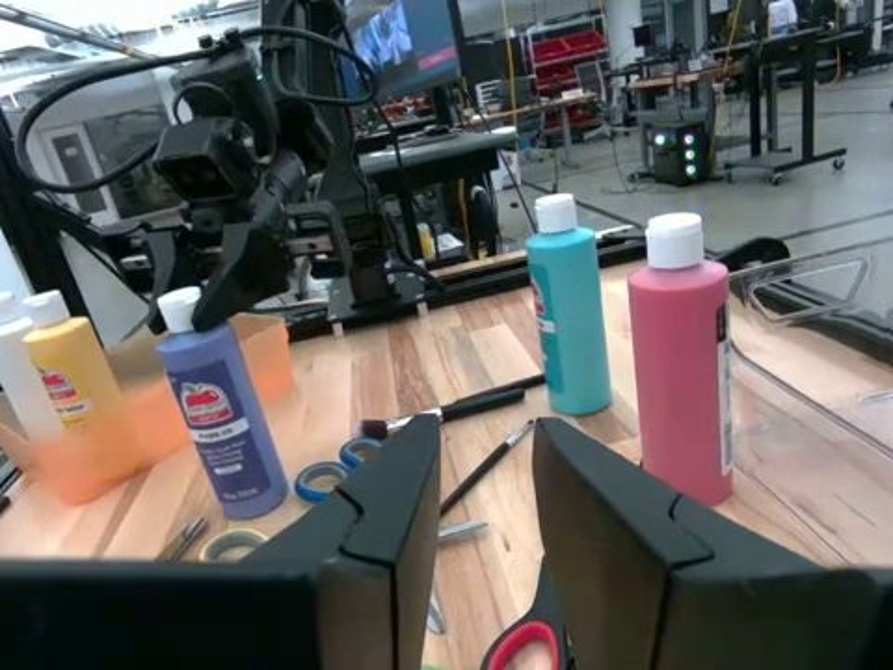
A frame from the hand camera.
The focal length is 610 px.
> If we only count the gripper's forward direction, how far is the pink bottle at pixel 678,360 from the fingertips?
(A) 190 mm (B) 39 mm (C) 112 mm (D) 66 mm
(A)
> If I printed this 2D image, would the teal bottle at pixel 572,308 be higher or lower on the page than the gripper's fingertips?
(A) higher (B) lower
(A)
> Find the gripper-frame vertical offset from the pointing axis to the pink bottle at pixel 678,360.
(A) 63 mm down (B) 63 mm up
(A)
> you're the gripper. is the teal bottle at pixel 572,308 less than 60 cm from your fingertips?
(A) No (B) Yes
(B)
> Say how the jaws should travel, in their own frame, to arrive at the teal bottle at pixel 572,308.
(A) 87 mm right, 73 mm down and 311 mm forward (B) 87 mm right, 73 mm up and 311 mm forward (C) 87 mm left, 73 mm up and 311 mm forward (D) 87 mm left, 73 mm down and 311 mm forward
(A)
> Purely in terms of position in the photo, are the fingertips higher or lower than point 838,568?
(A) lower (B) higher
(B)
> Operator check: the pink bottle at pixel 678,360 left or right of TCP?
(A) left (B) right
(B)
